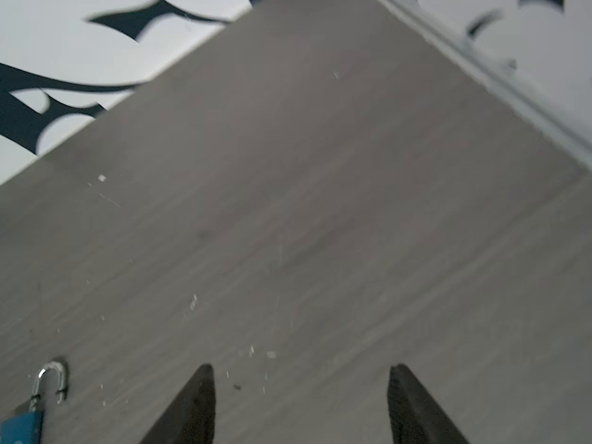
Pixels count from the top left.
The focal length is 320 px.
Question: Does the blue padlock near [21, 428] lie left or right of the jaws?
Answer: Left.

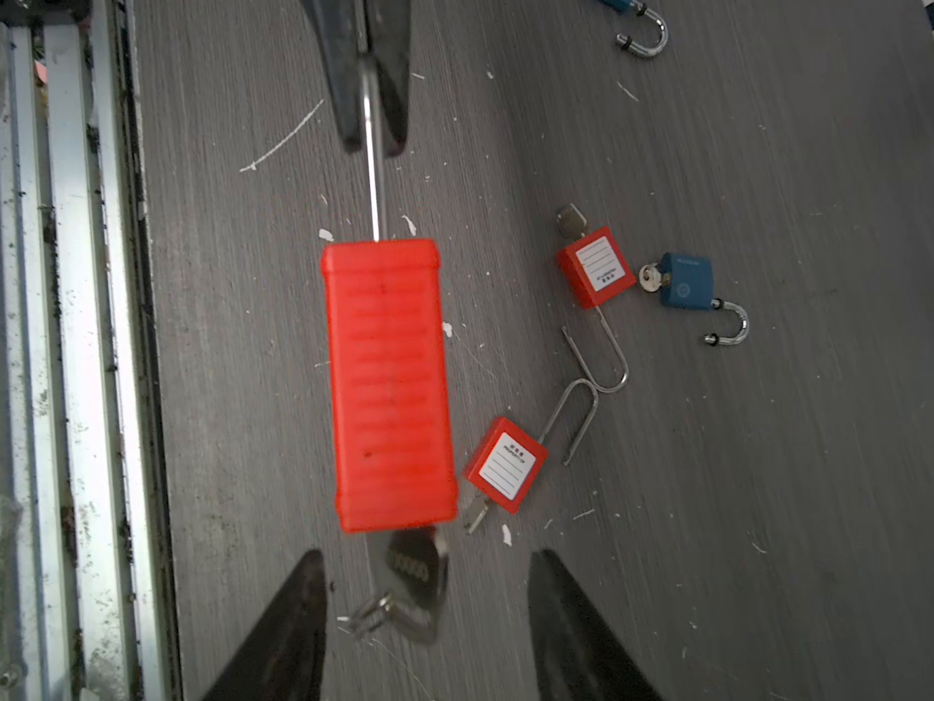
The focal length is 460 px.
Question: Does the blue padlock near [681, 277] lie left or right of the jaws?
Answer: Right.

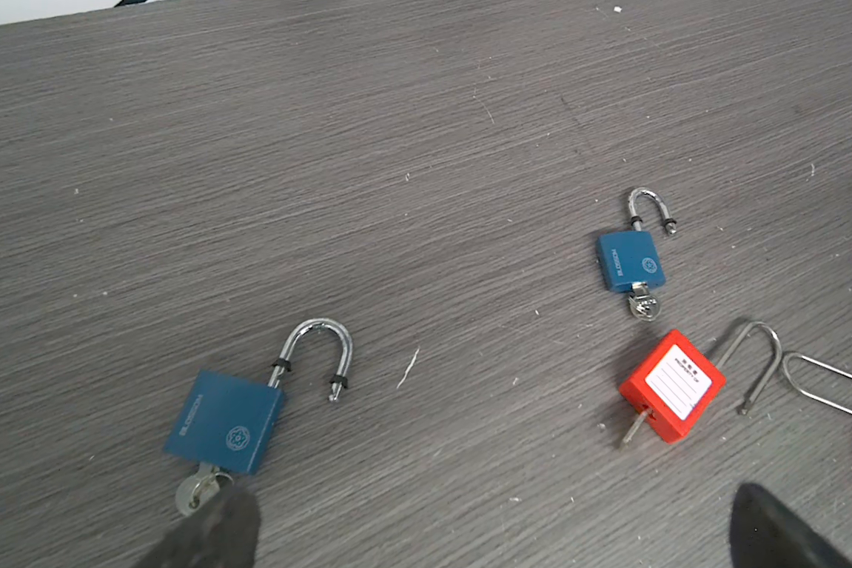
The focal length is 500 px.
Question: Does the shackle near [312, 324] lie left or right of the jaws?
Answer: Left.

